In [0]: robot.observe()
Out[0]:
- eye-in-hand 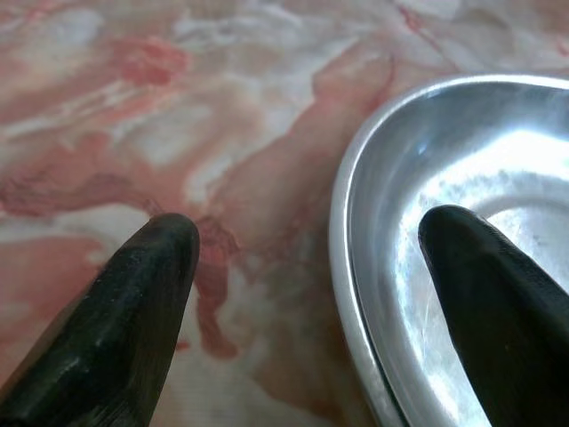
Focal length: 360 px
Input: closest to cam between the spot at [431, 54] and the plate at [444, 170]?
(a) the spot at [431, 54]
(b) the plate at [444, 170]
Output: b
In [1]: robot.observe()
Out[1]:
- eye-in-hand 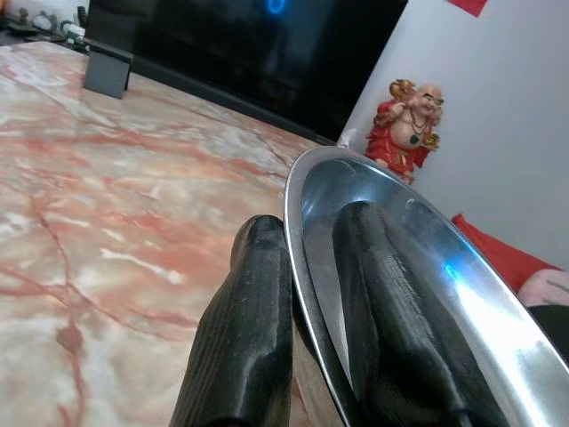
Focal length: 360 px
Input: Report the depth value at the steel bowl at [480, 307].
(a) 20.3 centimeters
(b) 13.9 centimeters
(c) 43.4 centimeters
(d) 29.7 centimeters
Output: a
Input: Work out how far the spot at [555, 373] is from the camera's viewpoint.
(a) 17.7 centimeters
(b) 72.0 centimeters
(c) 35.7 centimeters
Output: a
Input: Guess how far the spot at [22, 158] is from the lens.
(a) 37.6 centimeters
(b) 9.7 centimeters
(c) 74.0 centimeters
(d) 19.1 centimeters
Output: a
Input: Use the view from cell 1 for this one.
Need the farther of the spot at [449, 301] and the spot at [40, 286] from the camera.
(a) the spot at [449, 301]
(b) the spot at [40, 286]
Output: b
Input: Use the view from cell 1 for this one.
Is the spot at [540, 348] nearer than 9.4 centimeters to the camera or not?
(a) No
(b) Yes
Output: a
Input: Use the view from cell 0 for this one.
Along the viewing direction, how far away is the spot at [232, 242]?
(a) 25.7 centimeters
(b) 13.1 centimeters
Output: b
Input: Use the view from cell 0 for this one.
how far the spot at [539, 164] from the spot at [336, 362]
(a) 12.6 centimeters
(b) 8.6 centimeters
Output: a
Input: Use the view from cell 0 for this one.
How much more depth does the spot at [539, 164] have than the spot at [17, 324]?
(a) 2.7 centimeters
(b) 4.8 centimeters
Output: b
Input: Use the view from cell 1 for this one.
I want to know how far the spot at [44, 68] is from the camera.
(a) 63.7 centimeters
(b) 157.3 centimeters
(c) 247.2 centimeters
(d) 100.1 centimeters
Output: a
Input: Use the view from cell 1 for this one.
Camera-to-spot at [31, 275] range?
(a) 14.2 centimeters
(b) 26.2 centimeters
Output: b
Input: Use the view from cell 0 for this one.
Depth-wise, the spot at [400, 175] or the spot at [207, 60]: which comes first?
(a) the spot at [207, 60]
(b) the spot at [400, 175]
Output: b
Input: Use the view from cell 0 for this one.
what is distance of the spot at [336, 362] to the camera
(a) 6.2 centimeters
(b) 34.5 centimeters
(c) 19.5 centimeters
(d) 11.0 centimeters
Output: d
